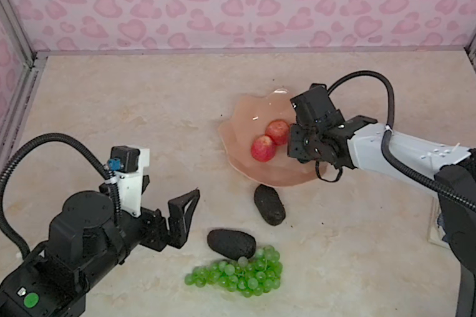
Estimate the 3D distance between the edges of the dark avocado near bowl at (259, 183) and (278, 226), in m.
0.089
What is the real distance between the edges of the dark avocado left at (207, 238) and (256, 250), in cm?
9.4
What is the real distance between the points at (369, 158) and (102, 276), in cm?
39.5
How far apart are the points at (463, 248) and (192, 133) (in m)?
0.651
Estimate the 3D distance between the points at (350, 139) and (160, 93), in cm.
58.3
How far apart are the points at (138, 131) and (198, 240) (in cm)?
30.3
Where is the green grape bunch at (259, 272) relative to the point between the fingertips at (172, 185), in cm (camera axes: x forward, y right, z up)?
8.7, 14.2, -16.8
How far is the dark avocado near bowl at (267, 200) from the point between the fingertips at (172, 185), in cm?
25.9
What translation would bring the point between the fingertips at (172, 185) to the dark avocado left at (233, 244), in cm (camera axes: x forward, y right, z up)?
13.1, 9.7, -13.5
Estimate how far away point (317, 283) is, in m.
0.858
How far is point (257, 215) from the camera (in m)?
0.934
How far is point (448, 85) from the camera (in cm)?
117.7
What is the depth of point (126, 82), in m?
1.197
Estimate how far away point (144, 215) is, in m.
0.623
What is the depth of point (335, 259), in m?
0.886
